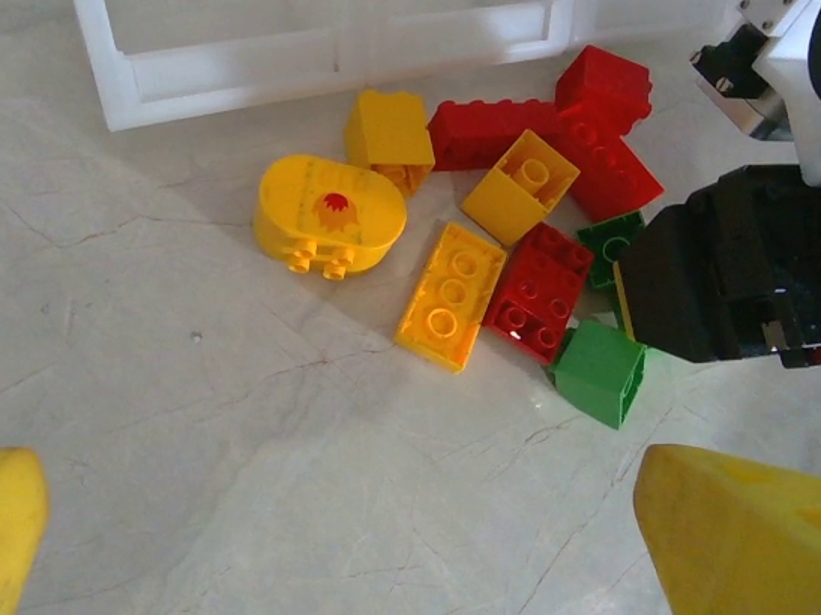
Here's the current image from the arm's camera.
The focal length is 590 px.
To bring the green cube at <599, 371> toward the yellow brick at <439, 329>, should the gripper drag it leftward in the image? yes
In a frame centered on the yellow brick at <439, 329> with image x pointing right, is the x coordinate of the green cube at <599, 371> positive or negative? positive
